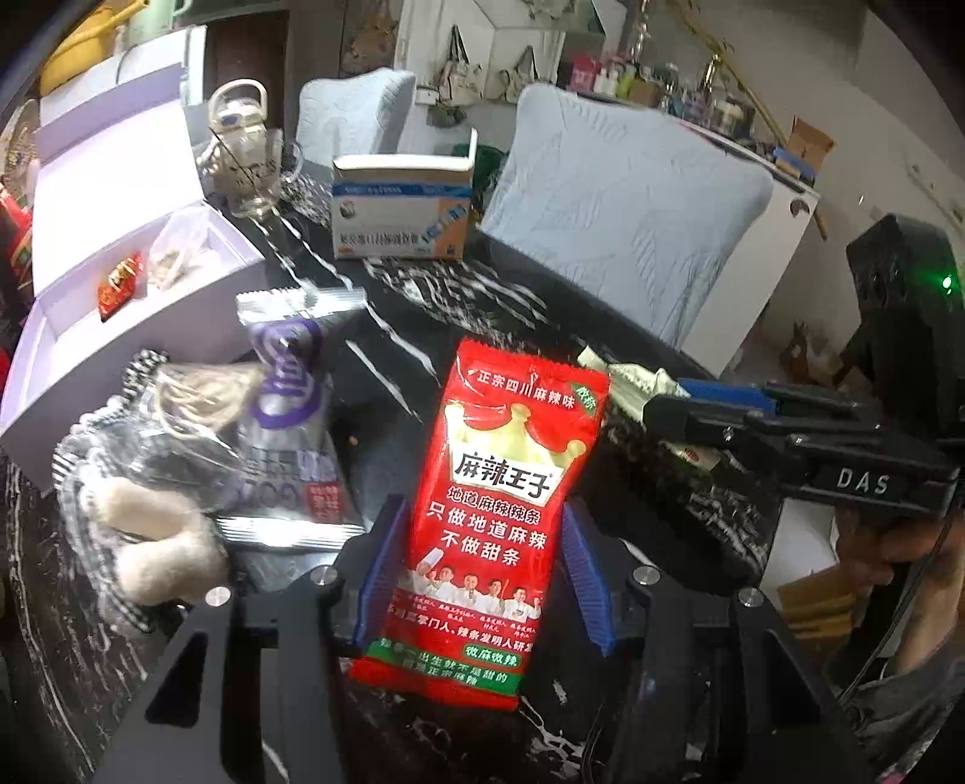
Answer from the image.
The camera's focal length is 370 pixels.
Can the hand, opened 9.6 cm, get around the red printed snack packet @ (507,513)? (yes/no)
Answer: yes
Say the depth of the red printed snack packet @ (507,513). Round it. Reply in plain English.
Answer: The estimated depth of the red printed snack packet @ (507,513) from the camera is 12 cm.
